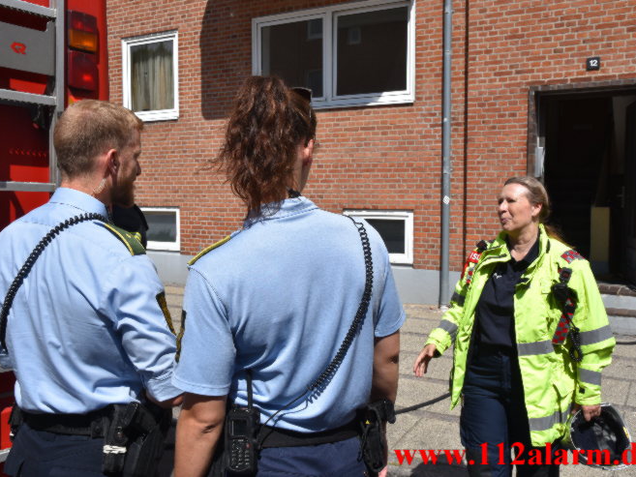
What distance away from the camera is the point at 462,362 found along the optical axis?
3.35 m

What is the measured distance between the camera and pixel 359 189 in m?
9.85

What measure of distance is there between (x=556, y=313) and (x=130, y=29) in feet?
35.3

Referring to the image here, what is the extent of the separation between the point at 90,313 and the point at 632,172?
8416mm

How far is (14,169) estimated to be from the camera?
264cm

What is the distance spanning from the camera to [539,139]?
869cm

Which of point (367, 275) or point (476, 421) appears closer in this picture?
point (367, 275)

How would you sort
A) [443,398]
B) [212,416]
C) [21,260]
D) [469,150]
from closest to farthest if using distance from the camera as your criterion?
1. [212,416]
2. [21,260]
3. [443,398]
4. [469,150]

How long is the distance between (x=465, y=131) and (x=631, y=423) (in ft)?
16.4

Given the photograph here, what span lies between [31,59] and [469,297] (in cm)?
242

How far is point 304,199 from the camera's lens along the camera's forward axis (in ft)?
6.06

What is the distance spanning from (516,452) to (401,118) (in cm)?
683

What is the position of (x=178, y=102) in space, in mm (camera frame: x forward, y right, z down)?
(11450, -2538, -2484)

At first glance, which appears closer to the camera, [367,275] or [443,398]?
[367,275]

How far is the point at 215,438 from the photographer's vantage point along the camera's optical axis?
176 cm

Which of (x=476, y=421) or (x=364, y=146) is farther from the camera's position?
(x=364, y=146)

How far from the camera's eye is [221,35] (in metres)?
10.9

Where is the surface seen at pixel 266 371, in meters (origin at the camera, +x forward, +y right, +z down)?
(1.77, -0.14, 0.37)

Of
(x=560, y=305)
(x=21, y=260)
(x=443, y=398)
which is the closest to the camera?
(x=21, y=260)

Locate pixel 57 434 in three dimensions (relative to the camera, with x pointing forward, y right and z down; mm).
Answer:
(2018, -837, 632)

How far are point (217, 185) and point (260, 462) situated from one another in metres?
9.61

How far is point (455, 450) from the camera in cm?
450

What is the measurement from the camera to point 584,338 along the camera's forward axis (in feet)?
10.3
